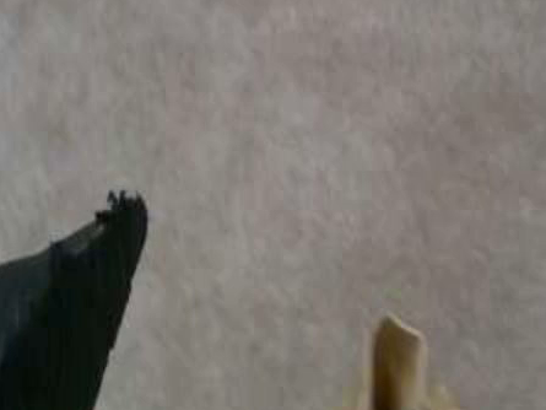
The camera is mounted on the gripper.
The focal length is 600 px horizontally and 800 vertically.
Input: Tell me how far into the scene the spot at pixel (346, 22) sits, measured from the camera. (Unit: centimeters) Roughly is fine. Just the number.
Output: 47
Input: camera to the spot at pixel (291, 93) distance pls
(Unit: centimeters) Roughly is fine. Just the number.
Output: 44
Input: Less than 30 cm from the camera: is that where the spot at pixel (206, 184) is?
Output: No
Input: What's farther from the viewpoint: the spot at pixel (275, 338) or the spot at pixel (308, 177)?
Output: spot at pixel (308, 177)
Input: Which is the more distant of the spot at pixel (434, 20) and the spot at pixel (201, 368)?
Output: spot at pixel (434, 20)
Input: What distance separates the spot at pixel (275, 338) from the spot at pixel (291, 93) in centimeters? Roughly is fine. Just the number.
Output: 16
